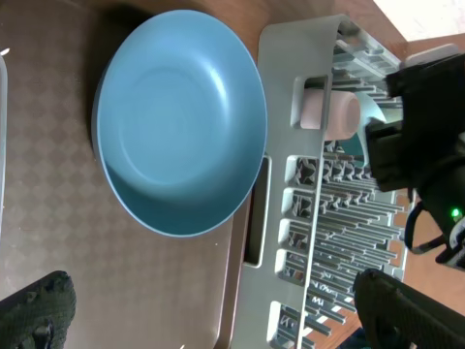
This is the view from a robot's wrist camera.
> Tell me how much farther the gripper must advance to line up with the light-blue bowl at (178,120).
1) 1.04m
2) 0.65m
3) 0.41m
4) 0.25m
4
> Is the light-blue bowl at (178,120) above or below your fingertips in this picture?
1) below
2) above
2
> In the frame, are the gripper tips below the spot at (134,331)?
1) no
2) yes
1
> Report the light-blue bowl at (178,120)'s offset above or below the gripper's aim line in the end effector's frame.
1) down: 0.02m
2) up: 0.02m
1
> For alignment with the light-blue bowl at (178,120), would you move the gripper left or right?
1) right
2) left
2
